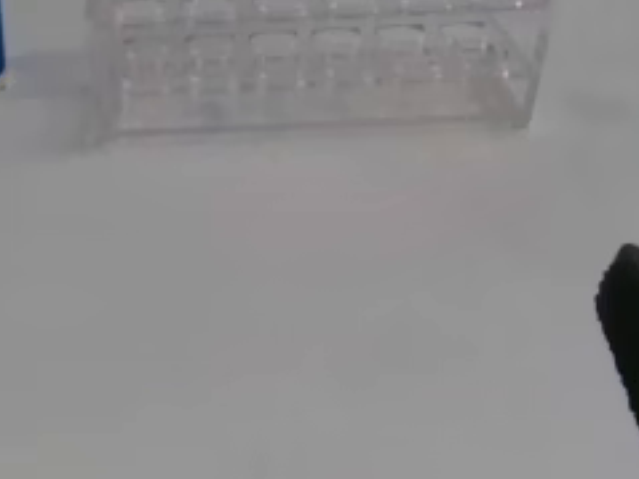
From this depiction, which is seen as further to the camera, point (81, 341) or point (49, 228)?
point (49, 228)

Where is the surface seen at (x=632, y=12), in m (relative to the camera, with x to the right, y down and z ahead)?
(0.208, -0.152, 0.632)

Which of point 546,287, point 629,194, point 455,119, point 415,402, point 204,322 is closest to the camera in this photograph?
point 415,402

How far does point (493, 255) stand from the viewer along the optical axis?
1.328ft

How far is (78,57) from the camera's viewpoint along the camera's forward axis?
55.6 centimetres

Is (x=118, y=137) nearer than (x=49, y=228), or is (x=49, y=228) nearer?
(x=49, y=228)

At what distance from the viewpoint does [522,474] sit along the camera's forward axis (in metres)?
0.308

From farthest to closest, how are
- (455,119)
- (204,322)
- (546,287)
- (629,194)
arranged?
1. (455,119)
2. (629,194)
3. (546,287)
4. (204,322)

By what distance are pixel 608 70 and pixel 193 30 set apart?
0.853 ft

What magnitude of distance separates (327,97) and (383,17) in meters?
0.051

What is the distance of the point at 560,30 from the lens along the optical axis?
601 mm

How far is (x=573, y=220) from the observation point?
43.1 cm

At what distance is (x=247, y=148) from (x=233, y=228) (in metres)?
0.072

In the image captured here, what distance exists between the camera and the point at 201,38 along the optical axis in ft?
1.490

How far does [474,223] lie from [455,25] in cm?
11.7

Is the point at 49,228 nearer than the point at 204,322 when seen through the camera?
No

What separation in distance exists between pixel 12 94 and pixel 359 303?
274mm

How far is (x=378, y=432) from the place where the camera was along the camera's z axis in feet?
1.046

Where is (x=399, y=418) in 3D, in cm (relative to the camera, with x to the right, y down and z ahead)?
(2.9, 6.7, 32.4)

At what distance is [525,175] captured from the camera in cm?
46.0

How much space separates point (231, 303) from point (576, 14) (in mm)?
375

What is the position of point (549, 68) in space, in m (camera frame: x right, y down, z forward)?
(0.136, -0.102, 0.557)

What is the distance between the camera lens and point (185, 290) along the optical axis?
1.232 ft
